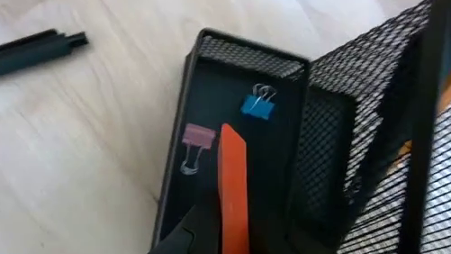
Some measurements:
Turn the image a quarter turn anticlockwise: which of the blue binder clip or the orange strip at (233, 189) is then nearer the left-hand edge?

the blue binder clip

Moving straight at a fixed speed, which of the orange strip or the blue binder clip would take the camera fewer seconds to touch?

the orange strip

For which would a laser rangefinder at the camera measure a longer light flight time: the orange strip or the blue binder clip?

the blue binder clip

